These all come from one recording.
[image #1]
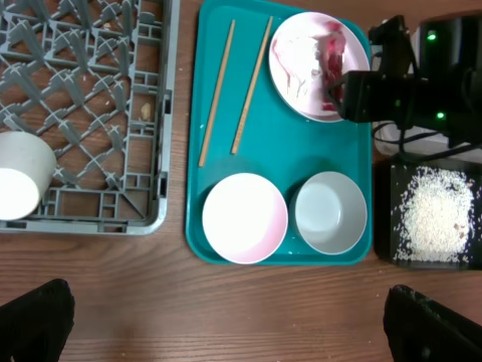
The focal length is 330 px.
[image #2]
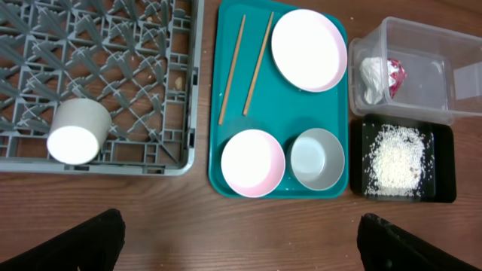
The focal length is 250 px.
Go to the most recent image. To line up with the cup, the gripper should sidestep left.
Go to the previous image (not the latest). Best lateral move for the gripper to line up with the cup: left.
